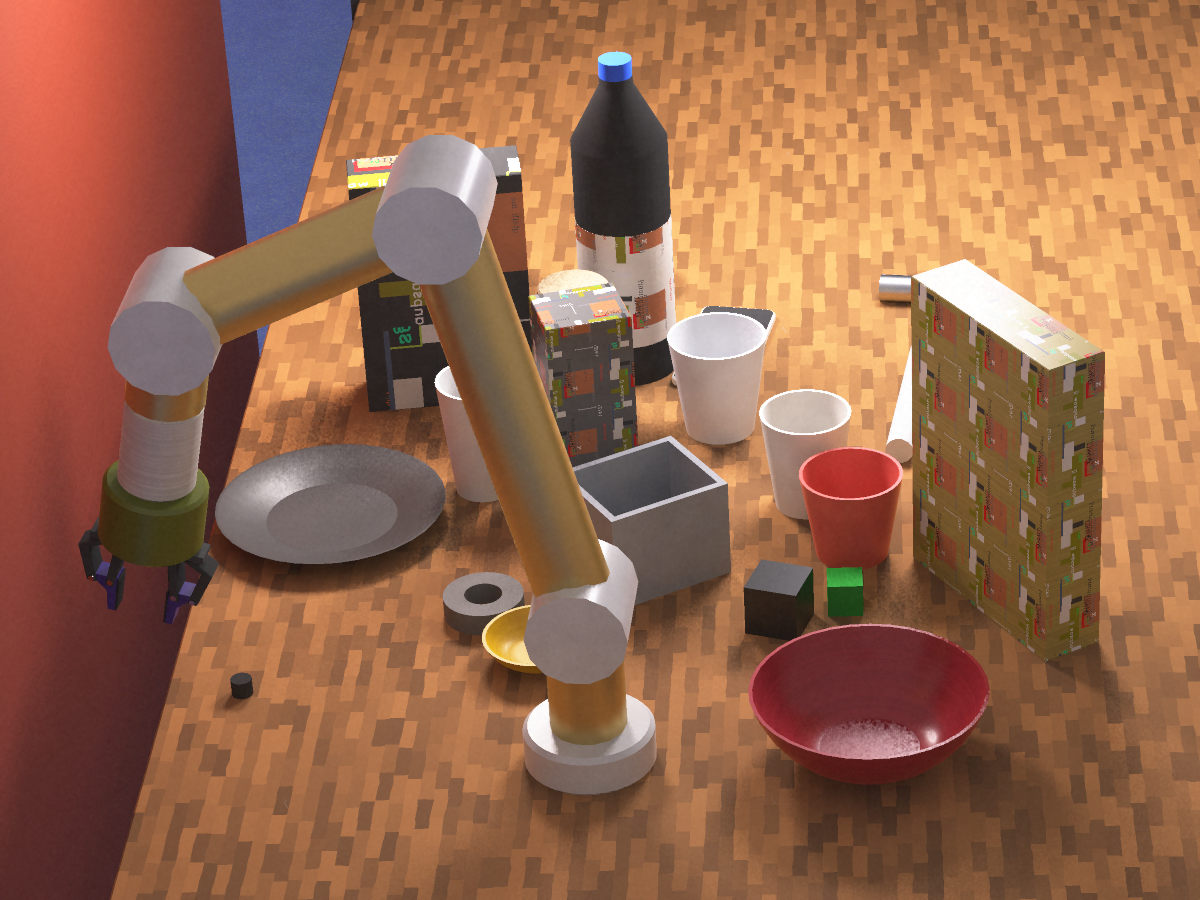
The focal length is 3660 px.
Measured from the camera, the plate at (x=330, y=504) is 3.22 meters away.
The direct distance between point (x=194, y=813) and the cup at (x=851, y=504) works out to 0.61 meters.
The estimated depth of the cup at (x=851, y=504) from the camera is 3.05 meters.
